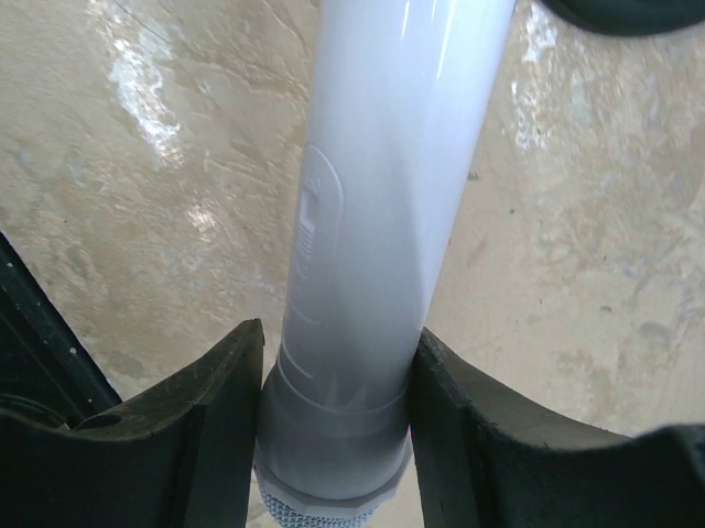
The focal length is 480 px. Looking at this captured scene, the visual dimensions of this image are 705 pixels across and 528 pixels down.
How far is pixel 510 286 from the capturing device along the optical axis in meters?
0.228

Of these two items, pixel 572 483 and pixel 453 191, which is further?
pixel 453 191

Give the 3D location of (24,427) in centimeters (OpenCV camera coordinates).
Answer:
(-2.7, 1.3, 3.8)

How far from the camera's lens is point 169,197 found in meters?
0.191

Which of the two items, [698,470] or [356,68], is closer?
[698,470]

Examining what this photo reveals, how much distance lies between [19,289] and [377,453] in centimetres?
17.4

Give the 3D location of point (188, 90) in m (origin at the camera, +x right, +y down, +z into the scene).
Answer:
(-0.060, -0.063, 0.173)

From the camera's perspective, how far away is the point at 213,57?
6.65 inches

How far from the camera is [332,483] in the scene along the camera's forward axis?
0.117m

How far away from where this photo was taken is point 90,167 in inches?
7.18

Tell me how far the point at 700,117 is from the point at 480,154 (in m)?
0.091

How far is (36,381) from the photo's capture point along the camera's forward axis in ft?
0.701

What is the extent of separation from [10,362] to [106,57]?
0.464 ft

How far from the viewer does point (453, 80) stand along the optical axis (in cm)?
8.6

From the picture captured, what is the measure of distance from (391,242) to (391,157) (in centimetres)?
1.7

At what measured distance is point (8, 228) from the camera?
190mm

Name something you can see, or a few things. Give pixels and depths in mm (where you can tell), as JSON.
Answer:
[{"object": "white microphone", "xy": [380, 220], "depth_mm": 95}, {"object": "empty stand", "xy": [635, 10]}]

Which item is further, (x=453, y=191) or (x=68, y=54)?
(x=68, y=54)
